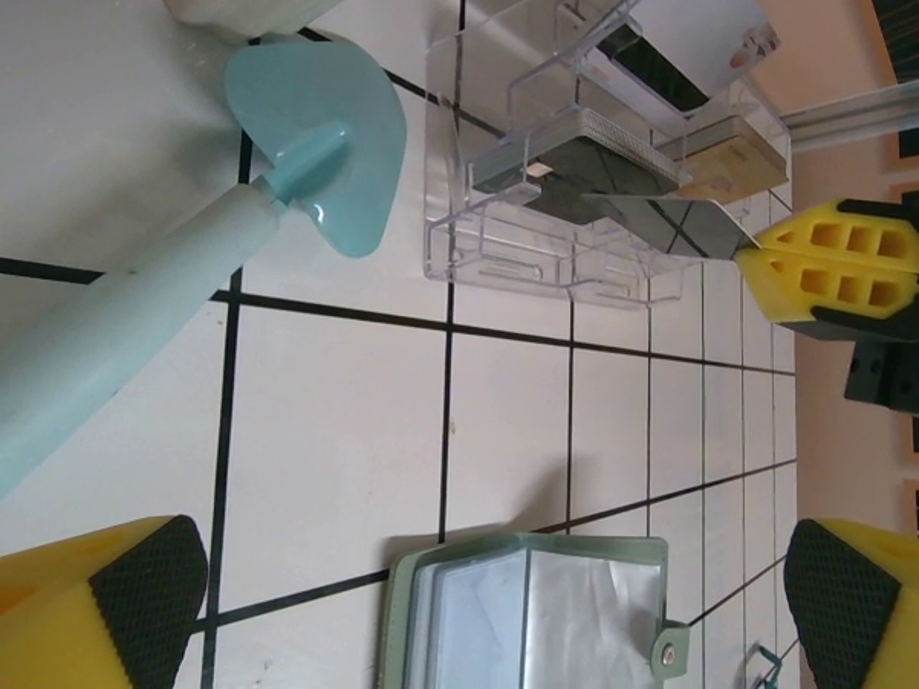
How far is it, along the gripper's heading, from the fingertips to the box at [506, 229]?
about 0.222 metres
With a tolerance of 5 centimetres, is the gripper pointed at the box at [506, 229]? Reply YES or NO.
YES
